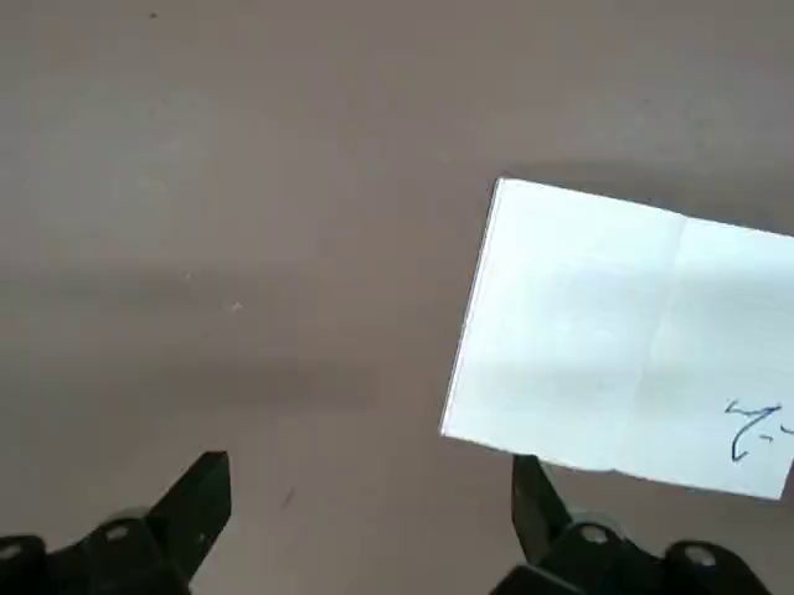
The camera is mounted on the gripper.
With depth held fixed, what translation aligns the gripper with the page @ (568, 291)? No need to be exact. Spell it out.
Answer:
right by one hundred thirty-five millimetres; up by thirty-three millimetres
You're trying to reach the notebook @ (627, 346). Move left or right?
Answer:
right
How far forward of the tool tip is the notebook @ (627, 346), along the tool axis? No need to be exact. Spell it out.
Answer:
two hundred twenty-three millimetres
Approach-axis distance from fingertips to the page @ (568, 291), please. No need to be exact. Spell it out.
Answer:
two hundred twenty-two millimetres
